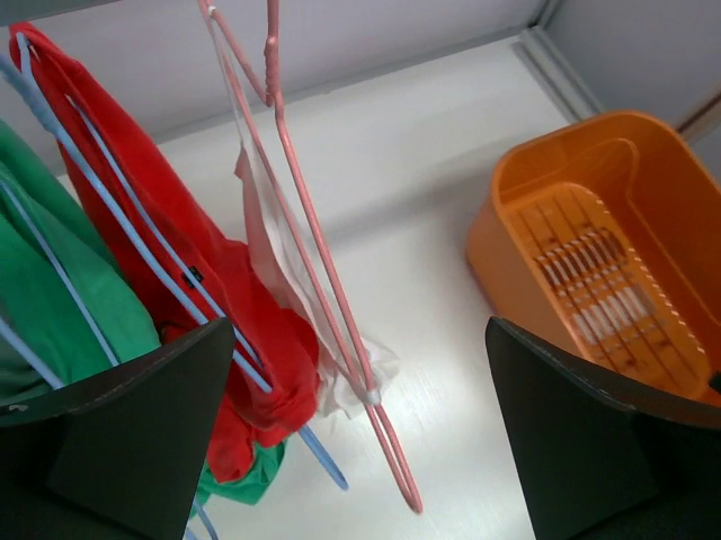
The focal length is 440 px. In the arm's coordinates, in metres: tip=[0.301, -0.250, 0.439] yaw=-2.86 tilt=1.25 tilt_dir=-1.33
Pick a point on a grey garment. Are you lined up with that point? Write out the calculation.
Grey garment: at (20, 383)
Going straight down, the gripper lands at: (330, 411)
Gap right in the picture ≈ -0.285 m
Gap up in the picture ≈ 0.015 m
Picture right, in the arm's axes = (cos(yaw), sin(yaw)) = (cos(-2.86), sin(-2.86)) = (-0.961, -0.278)
Picture up, in the arm's axes = (-sin(yaw), cos(yaw)) = (0.278, -0.961)
Move = gap right × picture right + gap up × picture up = -0.285 × (-0.961, -0.278) + 0.015 × (0.278, -0.961) = (0.278, 0.065) m
Goal = tip + move = (0.301, -0.250) + (0.278, 0.065) = (0.579, -0.185) m
Distance to move = √(0.278² + 0.065²) = 0.285 m
Lined up (within 0.02 m)? 0.285 ≥ 0.02, so no
